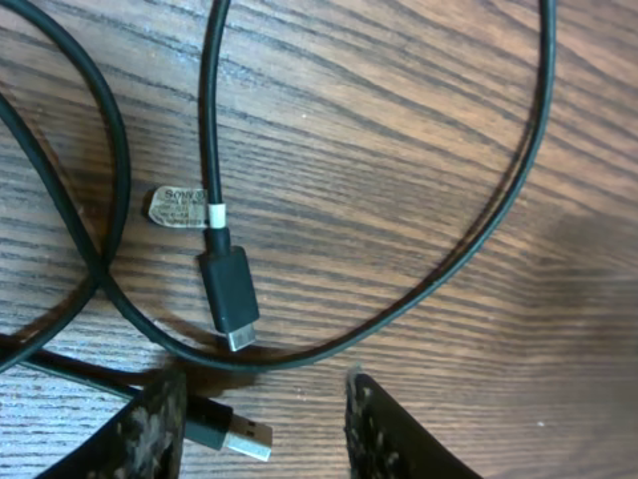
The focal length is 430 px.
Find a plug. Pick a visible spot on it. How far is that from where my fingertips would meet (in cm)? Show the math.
Where the fingertips would meet: at (268, 393), depth ≈ 9.5 cm
Plug: at (225, 270), depth ≈ 11.2 cm
Ahead = object depth - fingertip depth = 11.2 - 9.5 = 1.7 cm
Right of the fingertips ≈ -1.1 cm
Down from the fingertips ≈ -2.6 cm
Straight-line distance = √(ahead² + right² + down²) = √(1.7² + (-1.1)² + (-2.6)²) = 3.3 cm
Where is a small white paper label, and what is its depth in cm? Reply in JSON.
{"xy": [178, 205], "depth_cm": 10.7}
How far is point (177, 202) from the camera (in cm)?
10.7
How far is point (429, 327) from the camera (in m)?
0.15
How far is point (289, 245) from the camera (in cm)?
12.4
